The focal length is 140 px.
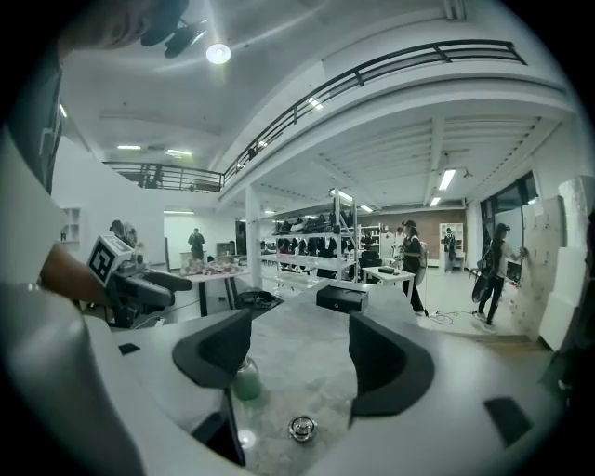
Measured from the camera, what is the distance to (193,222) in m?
4.870

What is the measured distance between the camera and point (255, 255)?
310.3 centimetres

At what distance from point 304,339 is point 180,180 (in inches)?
232.43

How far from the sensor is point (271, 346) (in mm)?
426

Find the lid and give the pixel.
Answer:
(302, 429)

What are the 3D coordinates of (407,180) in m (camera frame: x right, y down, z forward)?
(2.912, -1.665, 2.995)

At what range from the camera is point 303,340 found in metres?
0.457

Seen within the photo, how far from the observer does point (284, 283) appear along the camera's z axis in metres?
2.451

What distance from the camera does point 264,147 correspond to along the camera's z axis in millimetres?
2916

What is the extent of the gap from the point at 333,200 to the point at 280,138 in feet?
4.640

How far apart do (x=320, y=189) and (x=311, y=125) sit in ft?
8.510

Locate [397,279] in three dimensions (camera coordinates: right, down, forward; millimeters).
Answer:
(1558, 562, 1902)

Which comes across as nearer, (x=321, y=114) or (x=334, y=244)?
(x=321, y=114)

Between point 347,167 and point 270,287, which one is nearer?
point 347,167

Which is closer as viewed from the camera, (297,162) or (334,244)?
(297,162)

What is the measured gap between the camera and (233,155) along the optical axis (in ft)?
17.857

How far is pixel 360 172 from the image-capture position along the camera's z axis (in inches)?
114.51

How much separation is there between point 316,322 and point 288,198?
438.5cm
